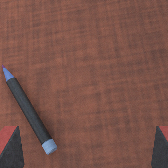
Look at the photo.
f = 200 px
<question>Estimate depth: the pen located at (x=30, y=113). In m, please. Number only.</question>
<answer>0.184</answer>
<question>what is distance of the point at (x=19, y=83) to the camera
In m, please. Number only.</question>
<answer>0.200</answer>
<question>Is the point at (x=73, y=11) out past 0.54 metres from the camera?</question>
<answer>no</answer>
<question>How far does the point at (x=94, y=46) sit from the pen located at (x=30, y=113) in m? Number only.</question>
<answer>0.092</answer>
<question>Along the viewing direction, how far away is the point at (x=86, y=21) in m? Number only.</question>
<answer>0.218</answer>
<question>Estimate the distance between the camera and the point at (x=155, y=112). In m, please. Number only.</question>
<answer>0.180</answer>
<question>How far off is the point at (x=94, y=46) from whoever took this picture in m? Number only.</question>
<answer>0.208</answer>
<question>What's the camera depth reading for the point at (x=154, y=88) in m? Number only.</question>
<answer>0.186</answer>
